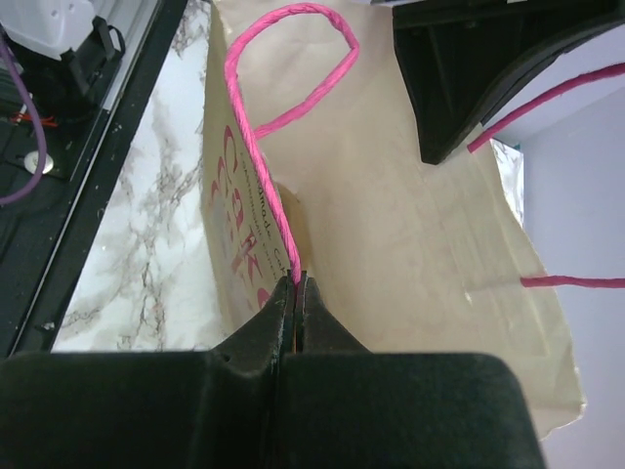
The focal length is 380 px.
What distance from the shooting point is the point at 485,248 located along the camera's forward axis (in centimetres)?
20.8

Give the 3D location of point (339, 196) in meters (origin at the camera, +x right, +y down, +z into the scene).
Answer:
(0.020, -0.033, 0.321)

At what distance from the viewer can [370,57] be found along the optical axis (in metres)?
0.24

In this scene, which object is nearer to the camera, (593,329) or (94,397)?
(94,397)

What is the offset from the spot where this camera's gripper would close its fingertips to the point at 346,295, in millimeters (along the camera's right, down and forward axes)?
(32, 30, 172)

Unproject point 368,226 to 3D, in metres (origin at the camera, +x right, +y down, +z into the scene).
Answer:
(0.041, -0.008, 0.292)

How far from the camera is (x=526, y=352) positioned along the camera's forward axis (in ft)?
0.62

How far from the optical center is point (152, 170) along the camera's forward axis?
19.91 inches

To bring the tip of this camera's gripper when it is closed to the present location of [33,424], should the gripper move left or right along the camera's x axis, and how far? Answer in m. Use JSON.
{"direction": "left", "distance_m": 0.017}

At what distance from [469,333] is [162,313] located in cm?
37.4

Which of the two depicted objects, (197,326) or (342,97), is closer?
(342,97)

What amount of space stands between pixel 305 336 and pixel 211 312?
430 mm

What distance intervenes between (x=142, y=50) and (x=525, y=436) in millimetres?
641

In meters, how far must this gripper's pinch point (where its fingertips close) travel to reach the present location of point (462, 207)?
0.12

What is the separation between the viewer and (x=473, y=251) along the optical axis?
8.47 inches

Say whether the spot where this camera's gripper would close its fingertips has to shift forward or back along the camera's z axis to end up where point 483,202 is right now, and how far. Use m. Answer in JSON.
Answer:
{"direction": "forward", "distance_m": 0.058}

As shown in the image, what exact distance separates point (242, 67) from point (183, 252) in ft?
1.03

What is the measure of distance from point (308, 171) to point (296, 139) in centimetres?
4.0

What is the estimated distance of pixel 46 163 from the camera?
45.4 cm

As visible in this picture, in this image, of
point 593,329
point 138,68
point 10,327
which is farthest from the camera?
point 593,329

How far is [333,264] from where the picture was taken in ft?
1.11

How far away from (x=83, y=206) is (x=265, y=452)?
0.49 metres

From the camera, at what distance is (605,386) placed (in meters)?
0.56

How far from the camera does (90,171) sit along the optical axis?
478 millimetres

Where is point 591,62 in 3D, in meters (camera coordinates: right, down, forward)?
(0.450, -0.284, 0.617)

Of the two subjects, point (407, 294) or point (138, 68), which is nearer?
point (407, 294)

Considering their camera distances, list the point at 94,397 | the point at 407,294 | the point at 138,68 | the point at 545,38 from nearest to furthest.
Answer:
1. the point at 94,397
2. the point at 545,38
3. the point at 407,294
4. the point at 138,68
